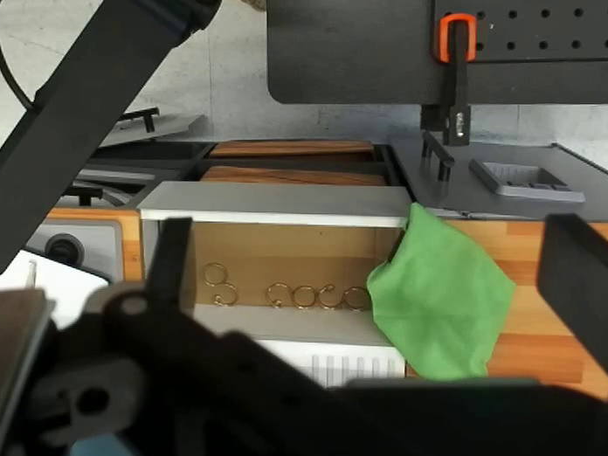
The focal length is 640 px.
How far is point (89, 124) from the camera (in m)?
0.335
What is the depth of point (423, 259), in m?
0.754
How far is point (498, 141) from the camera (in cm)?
128.7
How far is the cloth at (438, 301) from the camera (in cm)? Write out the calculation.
Actual size ≈ 16.0 cm
Opposite edges: (379, 265), (497, 337)
Size in pixels = sqrt((497 - 379)^2 + (337 - 265)^2) = 138 px
Distance = focal length * actual size / size in pixels = 640 * 16.0 / 138 = 74.2 cm
